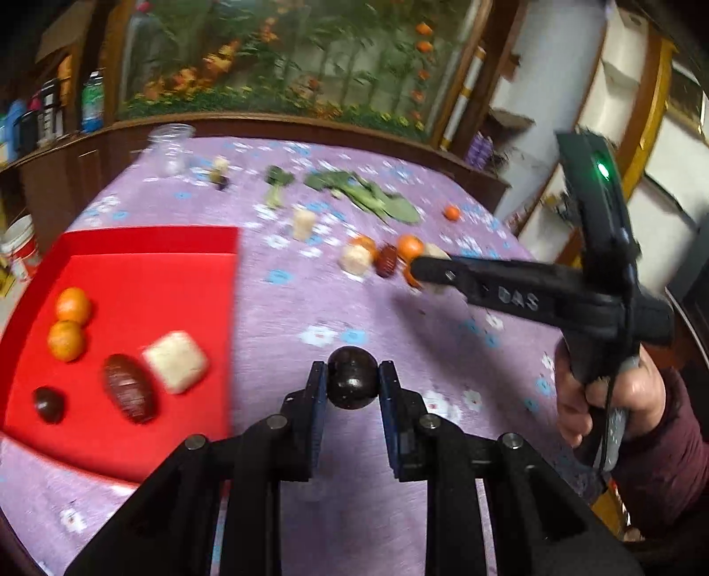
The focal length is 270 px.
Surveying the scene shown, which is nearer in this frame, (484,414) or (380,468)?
(380,468)

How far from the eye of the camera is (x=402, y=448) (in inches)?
2.79

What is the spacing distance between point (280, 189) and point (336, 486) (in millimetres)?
399

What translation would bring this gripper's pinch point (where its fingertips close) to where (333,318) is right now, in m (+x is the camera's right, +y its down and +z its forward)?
(-0.017, -0.017, 0.112)

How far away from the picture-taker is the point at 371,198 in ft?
1.442

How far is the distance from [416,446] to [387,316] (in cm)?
19.3

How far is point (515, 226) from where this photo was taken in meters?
1.363

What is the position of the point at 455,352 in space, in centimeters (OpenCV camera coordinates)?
(10.0, 5.3, 25.1)

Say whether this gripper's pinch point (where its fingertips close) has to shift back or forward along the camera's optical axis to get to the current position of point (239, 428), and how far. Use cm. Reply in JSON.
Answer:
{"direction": "forward", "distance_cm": 2.0}

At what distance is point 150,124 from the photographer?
79.2cm

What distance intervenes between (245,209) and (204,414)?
0.277m

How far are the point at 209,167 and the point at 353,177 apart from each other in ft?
0.935

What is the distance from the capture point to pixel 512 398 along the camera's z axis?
0.227 m

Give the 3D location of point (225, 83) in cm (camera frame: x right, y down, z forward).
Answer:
(-60.1, -101.1, 87.8)

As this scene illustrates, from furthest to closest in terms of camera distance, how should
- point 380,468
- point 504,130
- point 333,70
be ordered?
1. point 504,130
2. point 333,70
3. point 380,468

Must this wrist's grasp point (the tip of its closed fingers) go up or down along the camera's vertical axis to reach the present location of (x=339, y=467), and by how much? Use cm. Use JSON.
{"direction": "down", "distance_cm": 7.3}

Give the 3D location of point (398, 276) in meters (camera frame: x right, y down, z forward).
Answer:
(0.052, -0.025, 0.313)

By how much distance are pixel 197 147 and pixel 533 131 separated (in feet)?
6.181

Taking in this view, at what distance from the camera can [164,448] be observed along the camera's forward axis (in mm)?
120

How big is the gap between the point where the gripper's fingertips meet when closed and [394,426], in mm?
54

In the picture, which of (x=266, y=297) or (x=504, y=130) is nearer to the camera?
(x=266, y=297)

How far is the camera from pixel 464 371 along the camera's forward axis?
0.776 ft

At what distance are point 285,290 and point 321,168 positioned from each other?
0.381 meters

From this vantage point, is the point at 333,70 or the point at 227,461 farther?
the point at 333,70

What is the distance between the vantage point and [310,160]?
0.544 metres

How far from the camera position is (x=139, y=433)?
11.9cm

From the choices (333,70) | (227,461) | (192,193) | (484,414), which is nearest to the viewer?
(227,461)
